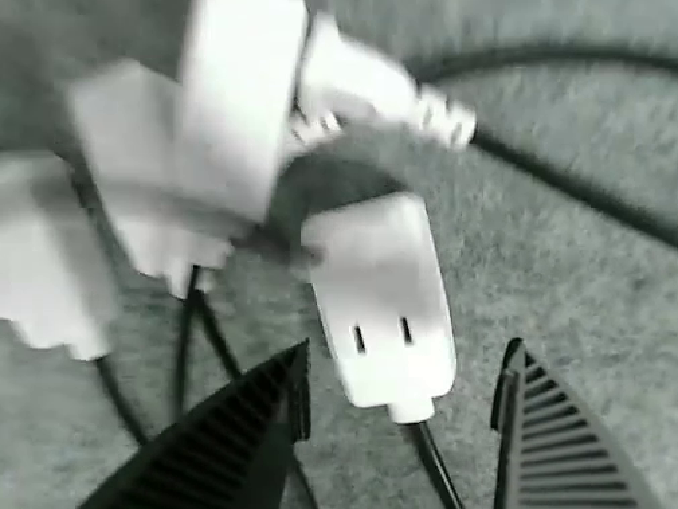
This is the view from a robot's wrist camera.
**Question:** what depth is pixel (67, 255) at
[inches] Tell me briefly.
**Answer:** The depth is 6.2 inches.

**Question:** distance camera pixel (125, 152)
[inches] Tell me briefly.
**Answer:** Pixel (125, 152) sits about 5.4 inches away.

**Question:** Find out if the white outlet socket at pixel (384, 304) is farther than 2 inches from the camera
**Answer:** Yes.

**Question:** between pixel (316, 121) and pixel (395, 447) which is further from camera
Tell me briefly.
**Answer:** Pixel (395, 447), it's more distant.

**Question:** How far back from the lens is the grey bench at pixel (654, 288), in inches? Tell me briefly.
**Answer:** That's 5.8 inches.

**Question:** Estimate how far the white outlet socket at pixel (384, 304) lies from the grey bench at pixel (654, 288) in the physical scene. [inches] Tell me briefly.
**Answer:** They're about 2.6 inches apart.

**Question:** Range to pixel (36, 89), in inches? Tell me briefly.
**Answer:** 6.7 inches, roughly.

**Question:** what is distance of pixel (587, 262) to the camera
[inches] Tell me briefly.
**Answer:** Approximately 5.9 inches.

